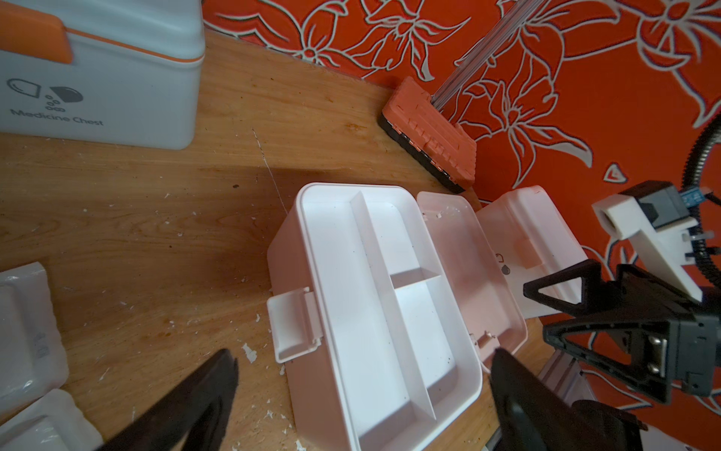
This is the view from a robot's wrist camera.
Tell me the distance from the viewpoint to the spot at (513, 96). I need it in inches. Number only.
26.5
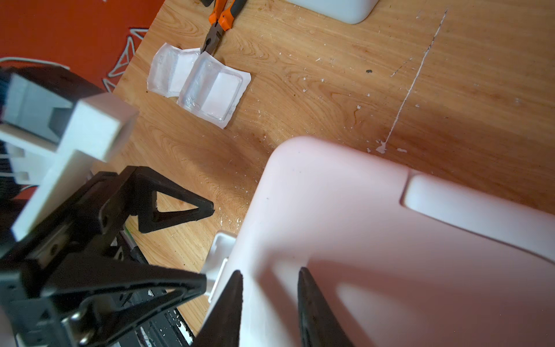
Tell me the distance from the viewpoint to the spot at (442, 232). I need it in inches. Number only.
3.1
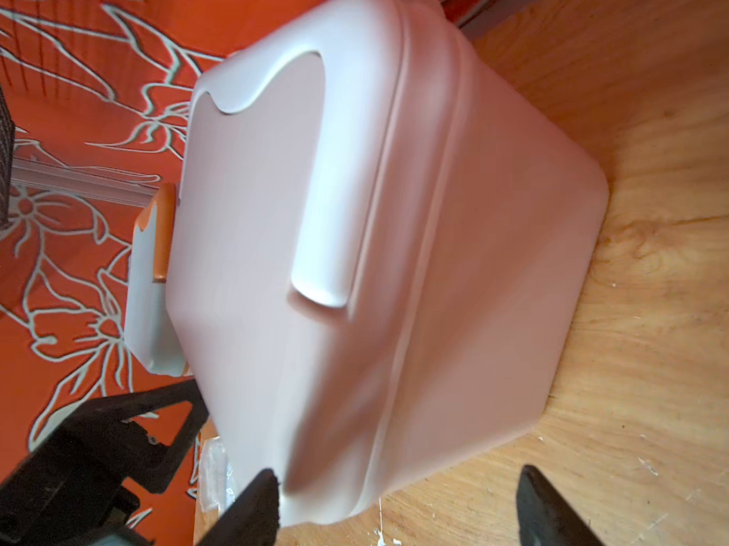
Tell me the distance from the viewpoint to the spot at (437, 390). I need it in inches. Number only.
5.0
